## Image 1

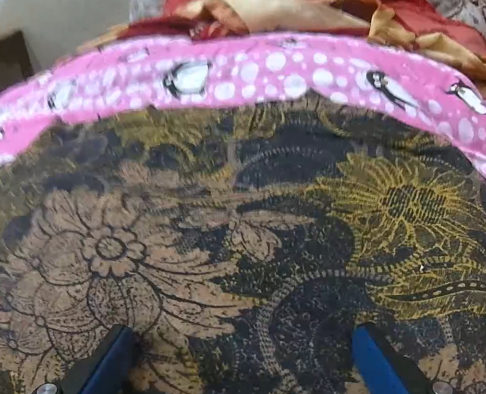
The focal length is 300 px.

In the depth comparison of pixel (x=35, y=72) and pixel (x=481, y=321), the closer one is pixel (x=481, y=321).
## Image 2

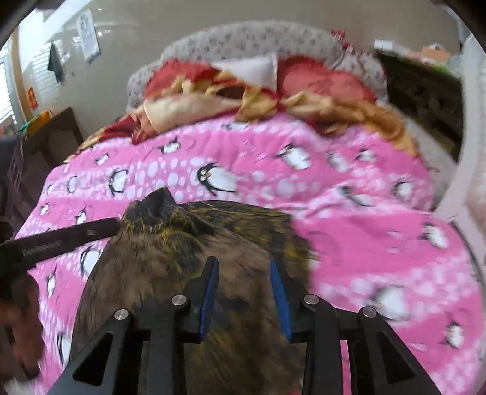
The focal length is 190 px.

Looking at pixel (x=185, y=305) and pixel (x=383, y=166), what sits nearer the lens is pixel (x=185, y=305).
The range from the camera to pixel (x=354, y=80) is 60.0 centimetres.
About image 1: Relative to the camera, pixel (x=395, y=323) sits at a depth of 10.0 centimetres.
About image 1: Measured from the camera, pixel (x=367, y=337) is 8.8 centimetres away.
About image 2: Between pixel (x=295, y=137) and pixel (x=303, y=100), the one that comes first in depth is pixel (x=295, y=137).
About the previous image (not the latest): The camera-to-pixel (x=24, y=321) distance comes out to 11.5 centimetres.
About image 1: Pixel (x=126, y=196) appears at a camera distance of 17.4 centimetres.
